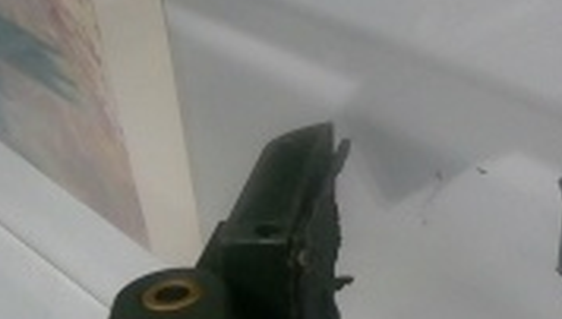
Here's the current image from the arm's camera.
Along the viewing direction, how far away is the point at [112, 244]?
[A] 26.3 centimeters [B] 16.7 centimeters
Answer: A
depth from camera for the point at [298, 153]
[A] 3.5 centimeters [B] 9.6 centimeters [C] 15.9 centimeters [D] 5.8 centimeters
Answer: B
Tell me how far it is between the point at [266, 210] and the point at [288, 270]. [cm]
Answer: 0.9 centimeters
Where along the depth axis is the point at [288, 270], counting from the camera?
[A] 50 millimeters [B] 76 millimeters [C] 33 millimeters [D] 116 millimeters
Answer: B
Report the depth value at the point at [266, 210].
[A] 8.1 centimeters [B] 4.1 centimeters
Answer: A
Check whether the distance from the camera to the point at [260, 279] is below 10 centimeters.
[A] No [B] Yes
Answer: B
